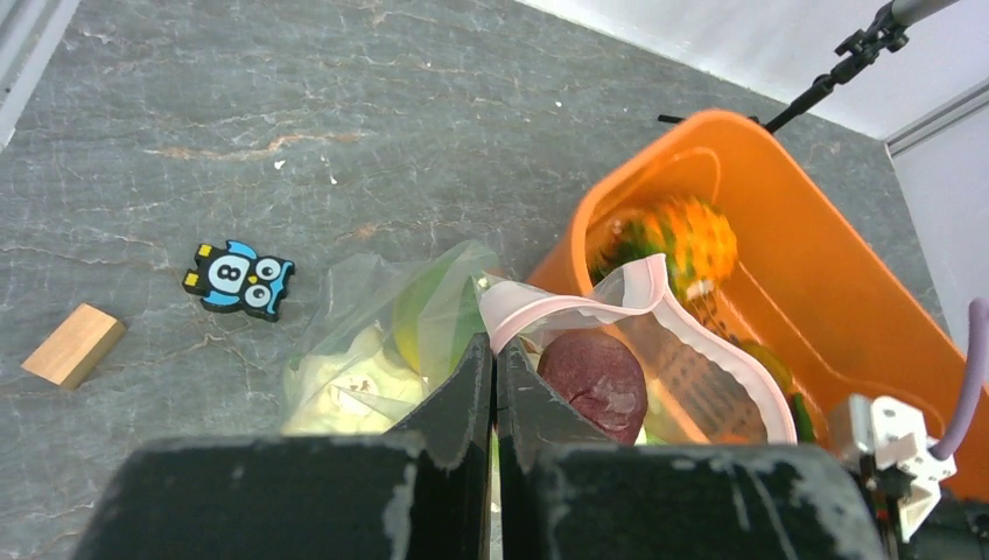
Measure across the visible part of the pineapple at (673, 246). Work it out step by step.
True span ≈ 11.0 cm
Edge pixels: (616, 233), (736, 261)
Span in pixels = √((736 − 616)² + (261 − 233)²) = 123 px
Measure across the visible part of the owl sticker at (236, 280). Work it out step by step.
True span ≈ 6.5 cm
Edge pixels: (197, 266), (282, 298)
Span in pixels = √((282 − 197)² + (298 − 266)²) = 91 px
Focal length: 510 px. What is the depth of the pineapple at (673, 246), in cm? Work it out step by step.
Distance = focal length × true span ÷ span in pixels = 510 × 11.0 ÷ 123 = 45.6 cm
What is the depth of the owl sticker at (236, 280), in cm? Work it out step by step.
Distance = focal length × true span ÷ span in pixels = 510 × 6.5 ÷ 91 = 36.4 cm
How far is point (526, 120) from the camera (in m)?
0.567
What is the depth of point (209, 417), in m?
0.355
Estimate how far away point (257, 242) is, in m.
0.410
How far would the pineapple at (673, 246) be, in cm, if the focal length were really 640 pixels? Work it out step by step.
Distance = focal length × true span ÷ span in pixels = 640 × 11.0 ÷ 123 = 57.2 cm
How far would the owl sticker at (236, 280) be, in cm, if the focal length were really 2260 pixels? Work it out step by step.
Distance = focal length × true span ÷ span in pixels = 2260 × 6.5 ÷ 91 = 161.4 cm
